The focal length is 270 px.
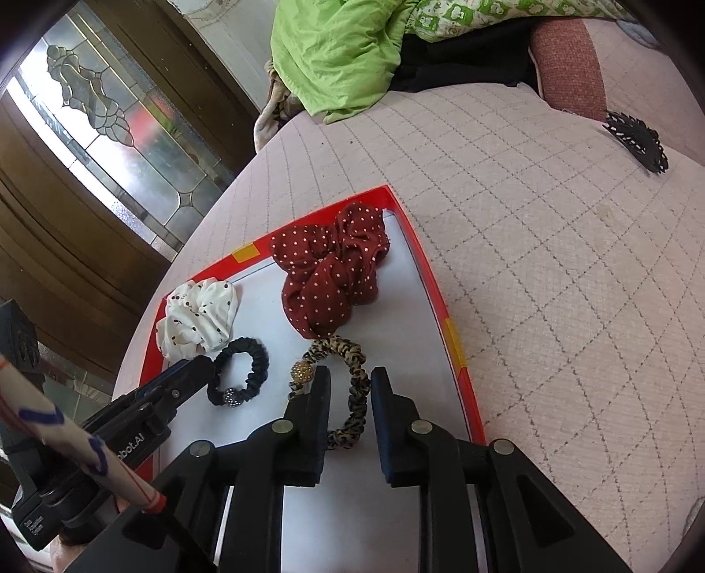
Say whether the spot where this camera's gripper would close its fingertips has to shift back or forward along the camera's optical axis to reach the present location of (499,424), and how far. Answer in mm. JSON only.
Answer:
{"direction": "back", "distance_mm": 20}

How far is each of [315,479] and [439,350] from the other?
0.315ft

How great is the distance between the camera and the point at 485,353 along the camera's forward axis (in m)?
0.130

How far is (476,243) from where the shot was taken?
167 mm

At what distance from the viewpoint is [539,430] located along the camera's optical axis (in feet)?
0.319

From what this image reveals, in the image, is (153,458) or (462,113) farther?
(462,113)

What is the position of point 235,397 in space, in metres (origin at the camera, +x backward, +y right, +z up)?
(-0.162, -0.075, -0.062)

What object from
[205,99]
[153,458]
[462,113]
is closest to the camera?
[153,458]

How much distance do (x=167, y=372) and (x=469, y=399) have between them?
187mm

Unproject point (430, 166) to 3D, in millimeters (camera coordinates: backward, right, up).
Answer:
(-229, 80, 133)

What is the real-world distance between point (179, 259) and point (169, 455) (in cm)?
32.2

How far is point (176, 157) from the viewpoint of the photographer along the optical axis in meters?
0.603

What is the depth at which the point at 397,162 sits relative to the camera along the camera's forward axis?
25.3 centimetres

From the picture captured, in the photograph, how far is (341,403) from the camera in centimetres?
14.2

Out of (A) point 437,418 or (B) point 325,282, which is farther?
(B) point 325,282

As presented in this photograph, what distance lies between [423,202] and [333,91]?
0.287 m

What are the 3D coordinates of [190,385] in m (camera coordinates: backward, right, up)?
(-0.143, -0.098, -0.051)

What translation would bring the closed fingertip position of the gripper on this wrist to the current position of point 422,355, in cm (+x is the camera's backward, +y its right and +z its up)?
(-1.1, 3.9, 0.9)

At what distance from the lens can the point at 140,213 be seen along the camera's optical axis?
569 mm

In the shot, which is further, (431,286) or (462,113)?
(462,113)

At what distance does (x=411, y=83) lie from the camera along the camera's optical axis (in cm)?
31.7

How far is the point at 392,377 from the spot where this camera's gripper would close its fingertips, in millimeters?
25

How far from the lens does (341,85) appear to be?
0.316 metres

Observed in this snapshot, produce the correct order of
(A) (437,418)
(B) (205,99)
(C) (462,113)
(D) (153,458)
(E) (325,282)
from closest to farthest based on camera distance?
(A) (437,418)
(E) (325,282)
(D) (153,458)
(C) (462,113)
(B) (205,99)

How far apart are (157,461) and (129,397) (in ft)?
0.285

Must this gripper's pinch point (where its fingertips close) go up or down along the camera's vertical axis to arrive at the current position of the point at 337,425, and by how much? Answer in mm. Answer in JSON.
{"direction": "down", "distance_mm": 28}

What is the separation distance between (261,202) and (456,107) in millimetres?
292
